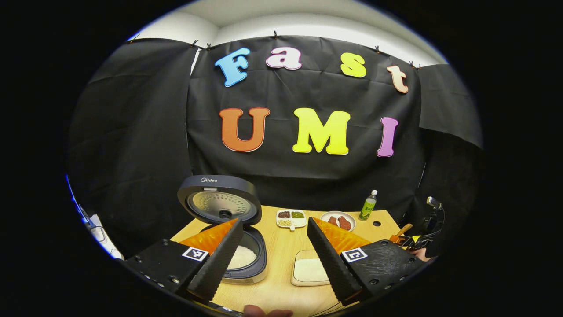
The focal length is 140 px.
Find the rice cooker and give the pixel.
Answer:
(246,264)

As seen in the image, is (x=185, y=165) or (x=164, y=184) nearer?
(x=164, y=184)

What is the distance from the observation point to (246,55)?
0.678 meters

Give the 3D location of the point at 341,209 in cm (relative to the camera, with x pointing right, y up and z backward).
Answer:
(41.1, -37.7, -82.3)

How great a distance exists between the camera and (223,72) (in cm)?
73.0

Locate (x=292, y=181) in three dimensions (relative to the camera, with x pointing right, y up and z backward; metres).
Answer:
(0.071, -0.140, -0.813)

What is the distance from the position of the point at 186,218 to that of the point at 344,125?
4.235 feet

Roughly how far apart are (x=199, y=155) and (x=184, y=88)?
560 millimetres

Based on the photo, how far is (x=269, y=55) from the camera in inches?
26.26

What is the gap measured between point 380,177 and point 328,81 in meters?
0.736

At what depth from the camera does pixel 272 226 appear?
22.90 inches

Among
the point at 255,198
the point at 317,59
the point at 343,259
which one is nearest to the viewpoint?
the point at 343,259

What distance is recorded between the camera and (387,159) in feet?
2.238

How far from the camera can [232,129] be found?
32.00 inches

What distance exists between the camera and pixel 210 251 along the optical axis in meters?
0.070

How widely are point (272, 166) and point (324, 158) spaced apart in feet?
1.028

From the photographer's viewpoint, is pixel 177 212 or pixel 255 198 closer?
pixel 255 198

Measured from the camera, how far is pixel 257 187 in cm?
83.7
